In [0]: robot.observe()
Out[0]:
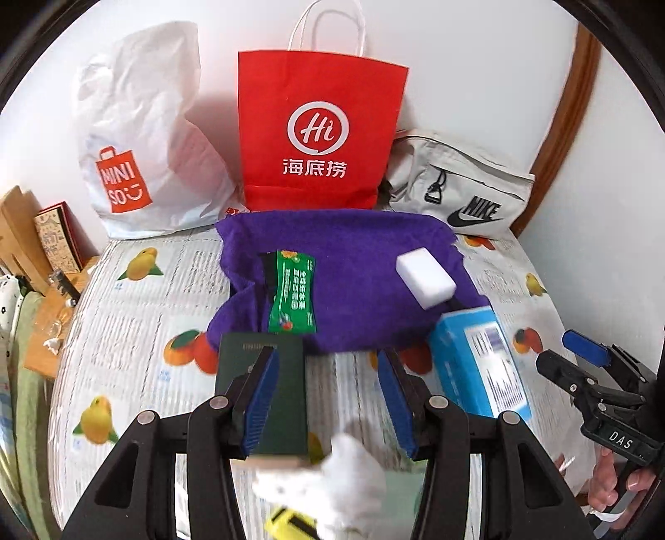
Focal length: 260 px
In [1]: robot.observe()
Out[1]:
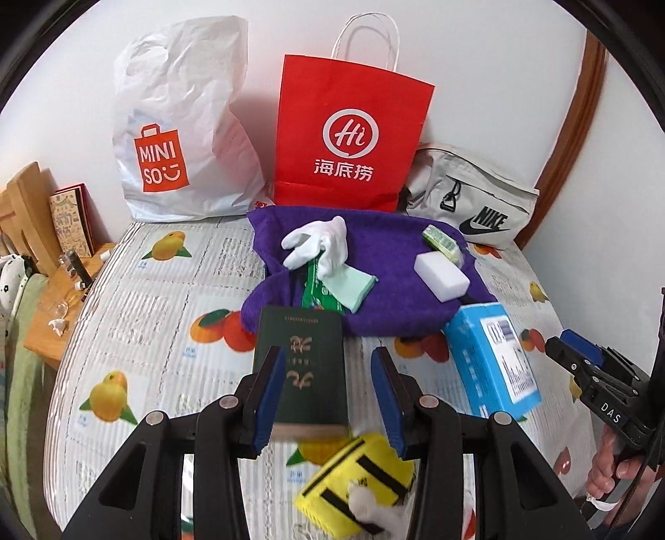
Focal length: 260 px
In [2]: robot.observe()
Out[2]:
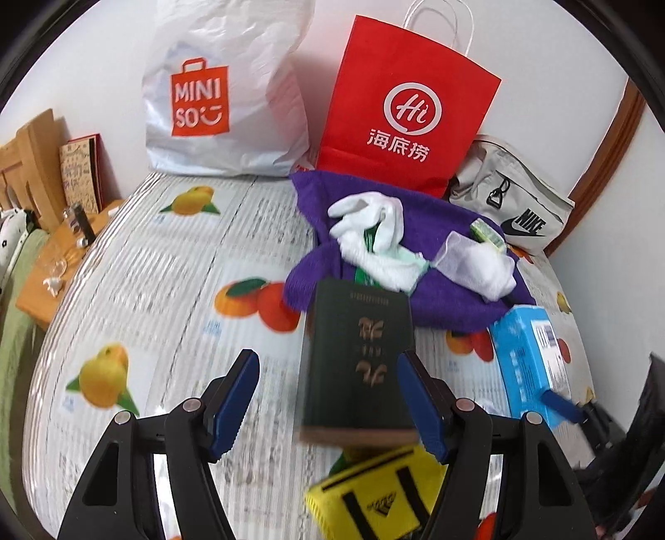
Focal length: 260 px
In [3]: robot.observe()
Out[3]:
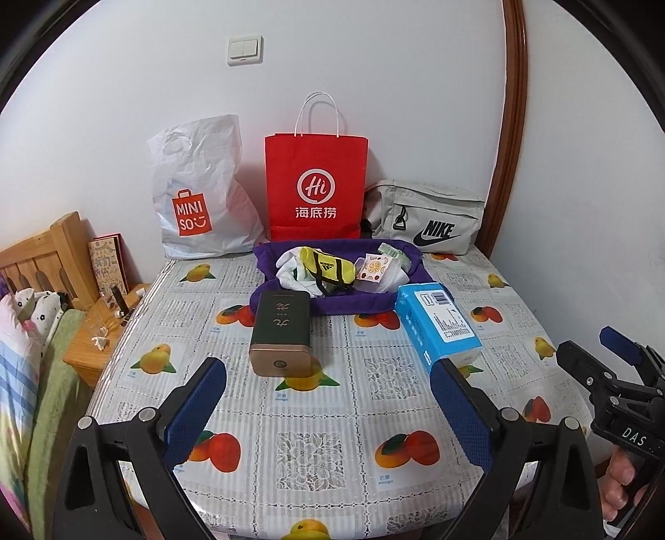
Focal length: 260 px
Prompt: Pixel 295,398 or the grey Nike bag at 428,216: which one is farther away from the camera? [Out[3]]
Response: the grey Nike bag at 428,216

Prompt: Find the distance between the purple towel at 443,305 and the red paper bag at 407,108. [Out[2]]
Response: 27.5 cm

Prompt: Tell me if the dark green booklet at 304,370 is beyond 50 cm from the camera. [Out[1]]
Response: no

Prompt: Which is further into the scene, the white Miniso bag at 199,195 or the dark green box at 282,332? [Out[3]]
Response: the white Miniso bag

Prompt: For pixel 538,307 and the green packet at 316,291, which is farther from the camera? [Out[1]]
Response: pixel 538,307

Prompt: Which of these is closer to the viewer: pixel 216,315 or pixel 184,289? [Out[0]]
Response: pixel 216,315

